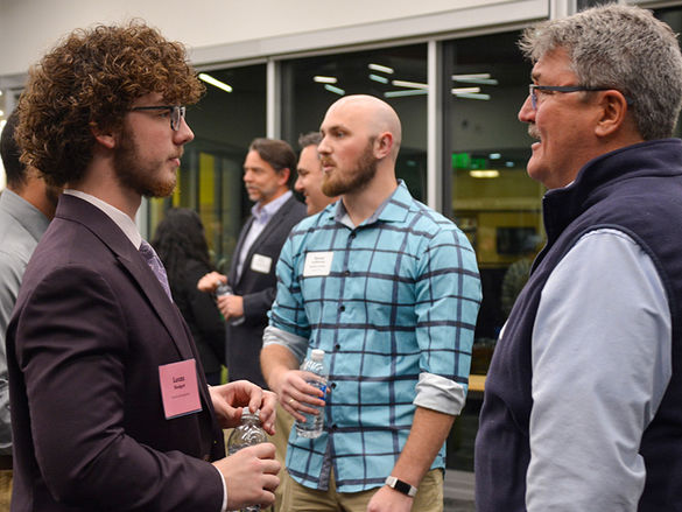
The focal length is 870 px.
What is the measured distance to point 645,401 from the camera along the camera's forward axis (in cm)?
128

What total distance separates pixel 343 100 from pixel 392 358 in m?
0.91

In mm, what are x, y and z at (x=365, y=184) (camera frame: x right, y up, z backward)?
(79, 228, -2798)

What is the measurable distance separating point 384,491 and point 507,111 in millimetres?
3659

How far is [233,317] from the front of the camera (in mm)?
4518

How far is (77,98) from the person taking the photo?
5.21 ft

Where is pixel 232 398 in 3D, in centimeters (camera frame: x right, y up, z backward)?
(-24, -31, -192)

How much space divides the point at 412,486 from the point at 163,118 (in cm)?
127

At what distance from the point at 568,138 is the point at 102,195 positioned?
860mm

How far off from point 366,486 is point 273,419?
747 mm

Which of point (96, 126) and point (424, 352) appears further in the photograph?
point (424, 352)

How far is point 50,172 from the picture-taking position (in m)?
1.64

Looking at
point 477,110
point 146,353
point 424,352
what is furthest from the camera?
point 477,110

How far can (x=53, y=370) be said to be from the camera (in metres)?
1.37

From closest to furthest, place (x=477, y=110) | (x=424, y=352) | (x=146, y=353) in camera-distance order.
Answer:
(x=146, y=353) → (x=424, y=352) → (x=477, y=110)

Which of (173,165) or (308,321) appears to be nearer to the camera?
(173,165)

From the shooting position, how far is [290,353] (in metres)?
2.88

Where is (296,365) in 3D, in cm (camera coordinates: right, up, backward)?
(-15, -36, -288)

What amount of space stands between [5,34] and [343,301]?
6.20 m

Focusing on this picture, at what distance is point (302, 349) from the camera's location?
2925 mm

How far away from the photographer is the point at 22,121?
1692 mm

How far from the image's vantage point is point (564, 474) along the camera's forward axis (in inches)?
50.6

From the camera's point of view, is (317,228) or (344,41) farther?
(344,41)
